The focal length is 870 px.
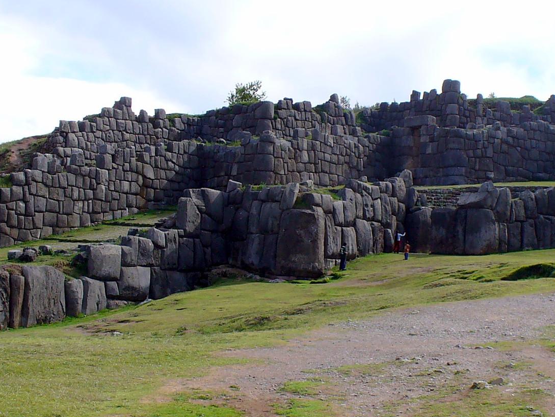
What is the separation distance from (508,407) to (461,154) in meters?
29.8

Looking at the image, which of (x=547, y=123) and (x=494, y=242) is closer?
(x=494, y=242)

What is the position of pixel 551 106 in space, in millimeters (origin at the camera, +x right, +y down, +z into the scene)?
(14467, -5356, 44971)

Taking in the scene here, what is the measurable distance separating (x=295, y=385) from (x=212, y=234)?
58.9 ft

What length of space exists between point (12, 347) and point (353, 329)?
6.25m

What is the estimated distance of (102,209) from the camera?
3282cm

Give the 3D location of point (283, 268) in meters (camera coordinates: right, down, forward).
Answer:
(0.20, 1.90, 27.52)

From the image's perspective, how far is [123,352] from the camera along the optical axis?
13953 millimetres

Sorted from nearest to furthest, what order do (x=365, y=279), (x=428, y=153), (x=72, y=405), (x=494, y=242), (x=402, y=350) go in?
(x=72, y=405) → (x=402, y=350) → (x=365, y=279) → (x=494, y=242) → (x=428, y=153)

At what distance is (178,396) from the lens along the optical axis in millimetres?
10607

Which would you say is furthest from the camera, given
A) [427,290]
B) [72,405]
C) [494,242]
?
[494,242]

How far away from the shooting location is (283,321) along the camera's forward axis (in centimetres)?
1913

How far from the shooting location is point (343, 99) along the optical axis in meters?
45.1

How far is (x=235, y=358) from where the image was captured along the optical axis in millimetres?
13458

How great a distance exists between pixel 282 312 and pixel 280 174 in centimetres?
1518

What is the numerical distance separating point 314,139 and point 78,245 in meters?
13.8

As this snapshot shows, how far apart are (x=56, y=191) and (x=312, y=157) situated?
11246 millimetres

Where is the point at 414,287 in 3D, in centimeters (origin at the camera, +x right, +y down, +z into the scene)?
(365, 209, 2300)

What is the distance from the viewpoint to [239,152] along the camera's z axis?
3559cm

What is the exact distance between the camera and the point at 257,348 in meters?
14.5

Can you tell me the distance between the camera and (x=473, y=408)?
9925 mm

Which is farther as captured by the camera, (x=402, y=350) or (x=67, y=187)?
(x=67, y=187)

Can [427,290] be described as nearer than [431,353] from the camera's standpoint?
No
